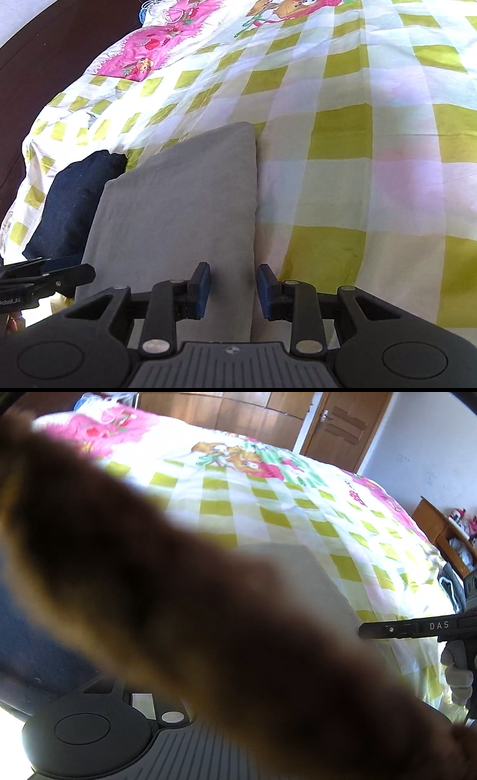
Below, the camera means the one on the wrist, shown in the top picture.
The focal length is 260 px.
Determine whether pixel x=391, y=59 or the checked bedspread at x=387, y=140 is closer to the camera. checked bedspread at x=387, y=140
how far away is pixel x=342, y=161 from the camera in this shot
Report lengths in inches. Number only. 7.3
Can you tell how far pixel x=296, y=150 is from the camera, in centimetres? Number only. 21.7
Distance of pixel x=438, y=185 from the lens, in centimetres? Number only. 13.7
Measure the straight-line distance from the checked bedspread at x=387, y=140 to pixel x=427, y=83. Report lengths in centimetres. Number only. 8.4
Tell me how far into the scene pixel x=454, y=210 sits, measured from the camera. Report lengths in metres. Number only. 0.121
